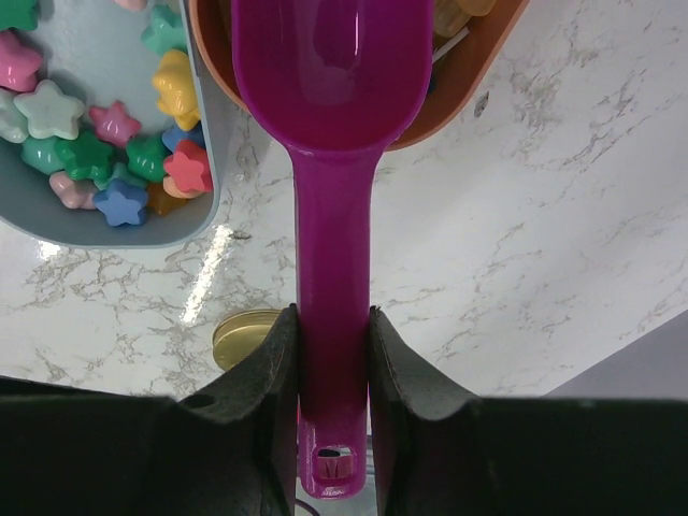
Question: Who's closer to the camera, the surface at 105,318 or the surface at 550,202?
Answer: The surface at 550,202.

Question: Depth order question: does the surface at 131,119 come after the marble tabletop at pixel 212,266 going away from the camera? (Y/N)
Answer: N.

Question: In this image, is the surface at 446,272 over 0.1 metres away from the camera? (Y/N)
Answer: Y.

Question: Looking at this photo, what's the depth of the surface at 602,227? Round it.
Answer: 0.27 metres.

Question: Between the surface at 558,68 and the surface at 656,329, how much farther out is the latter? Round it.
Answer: 0.20 metres.

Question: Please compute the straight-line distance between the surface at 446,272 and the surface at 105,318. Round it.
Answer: 0.25 metres.

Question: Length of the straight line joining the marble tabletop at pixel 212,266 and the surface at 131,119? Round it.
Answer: 0.11 metres.

